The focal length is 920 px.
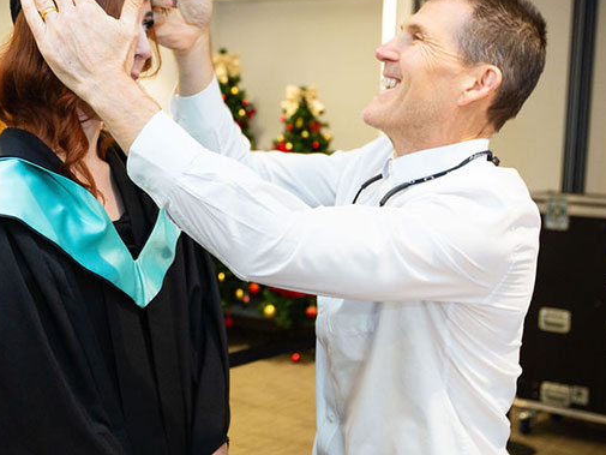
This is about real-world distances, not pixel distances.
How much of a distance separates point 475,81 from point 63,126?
74 centimetres

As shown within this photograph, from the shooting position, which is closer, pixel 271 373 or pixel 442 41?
pixel 442 41

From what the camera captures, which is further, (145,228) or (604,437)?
(604,437)

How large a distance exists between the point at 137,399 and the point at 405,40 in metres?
0.79

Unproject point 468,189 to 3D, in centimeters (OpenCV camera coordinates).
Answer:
(27, -6, 150)

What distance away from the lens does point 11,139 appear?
5.02 ft

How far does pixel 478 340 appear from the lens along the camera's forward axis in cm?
161

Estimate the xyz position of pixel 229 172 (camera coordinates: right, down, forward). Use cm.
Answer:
(-11, -8, 136)

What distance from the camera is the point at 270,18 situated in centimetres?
879

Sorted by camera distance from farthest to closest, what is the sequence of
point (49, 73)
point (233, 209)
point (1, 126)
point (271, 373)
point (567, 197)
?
point (1, 126) > point (271, 373) > point (567, 197) > point (49, 73) > point (233, 209)

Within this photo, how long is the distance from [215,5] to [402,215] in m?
7.85

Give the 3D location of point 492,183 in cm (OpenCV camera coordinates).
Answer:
(31, -7, 153)

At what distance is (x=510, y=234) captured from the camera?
1532 millimetres

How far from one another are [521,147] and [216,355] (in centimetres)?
534

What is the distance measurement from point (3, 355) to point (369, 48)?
281 inches

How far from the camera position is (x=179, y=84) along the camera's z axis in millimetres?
1969

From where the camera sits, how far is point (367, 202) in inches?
71.2

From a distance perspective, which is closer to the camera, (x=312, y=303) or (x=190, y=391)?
(x=190, y=391)

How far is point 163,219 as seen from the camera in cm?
170

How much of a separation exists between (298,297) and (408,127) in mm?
5663

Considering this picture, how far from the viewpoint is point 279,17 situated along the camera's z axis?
8.73 m

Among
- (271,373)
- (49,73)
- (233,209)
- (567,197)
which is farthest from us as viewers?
(271,373)

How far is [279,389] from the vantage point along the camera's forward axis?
640cm
